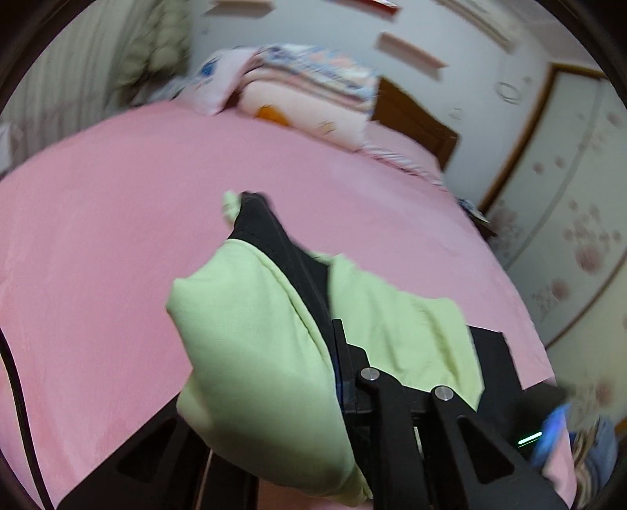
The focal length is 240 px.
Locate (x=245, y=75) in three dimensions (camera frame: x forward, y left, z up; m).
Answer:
(0.883, 0.328, 0.940)

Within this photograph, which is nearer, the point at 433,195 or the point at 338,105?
the point at 338,105

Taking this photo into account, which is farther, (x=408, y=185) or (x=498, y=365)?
(x=408, y=185)

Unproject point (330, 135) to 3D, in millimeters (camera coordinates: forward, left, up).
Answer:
(1067, -92, 647)

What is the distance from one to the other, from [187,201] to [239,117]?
2.975ft

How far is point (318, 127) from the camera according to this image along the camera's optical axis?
104.3 centimetres

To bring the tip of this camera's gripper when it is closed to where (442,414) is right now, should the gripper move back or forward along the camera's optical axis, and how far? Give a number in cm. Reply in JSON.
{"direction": "back", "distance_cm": 7.5}

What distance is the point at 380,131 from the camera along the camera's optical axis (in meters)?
1.438

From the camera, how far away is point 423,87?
131.3 centimetres

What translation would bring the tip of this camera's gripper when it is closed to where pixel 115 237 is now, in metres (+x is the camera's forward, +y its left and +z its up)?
(0.137, 0.290, 0.077)

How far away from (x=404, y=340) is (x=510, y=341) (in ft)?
1.581

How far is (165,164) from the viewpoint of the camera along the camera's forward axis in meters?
0.462

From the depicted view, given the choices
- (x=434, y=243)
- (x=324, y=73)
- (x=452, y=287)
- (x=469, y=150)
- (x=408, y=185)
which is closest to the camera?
(x=452, y=287)

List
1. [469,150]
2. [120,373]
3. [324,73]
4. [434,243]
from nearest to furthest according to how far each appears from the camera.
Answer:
[120,373] < [434,243] < [324,73] < [469,150]

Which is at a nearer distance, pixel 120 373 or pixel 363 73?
pixel 120 373

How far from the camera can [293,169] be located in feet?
2.264

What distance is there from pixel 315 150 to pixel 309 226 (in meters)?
0.649

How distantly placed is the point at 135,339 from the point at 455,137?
7.029 feet

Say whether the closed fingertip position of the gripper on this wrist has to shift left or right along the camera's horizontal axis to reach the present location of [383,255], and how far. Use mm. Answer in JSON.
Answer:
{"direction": "right", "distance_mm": 155}

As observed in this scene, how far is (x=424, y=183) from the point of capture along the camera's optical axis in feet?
4.588

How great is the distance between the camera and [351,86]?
3.088ft

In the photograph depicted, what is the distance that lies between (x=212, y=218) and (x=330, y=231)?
239mm

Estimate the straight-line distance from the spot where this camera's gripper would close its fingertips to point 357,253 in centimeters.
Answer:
35.8

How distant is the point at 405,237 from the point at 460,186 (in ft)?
5.485

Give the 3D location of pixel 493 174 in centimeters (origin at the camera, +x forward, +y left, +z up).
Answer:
(163.5, -167.0, 84.0)

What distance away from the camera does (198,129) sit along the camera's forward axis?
2.363 ft

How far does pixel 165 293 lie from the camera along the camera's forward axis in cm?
24.9
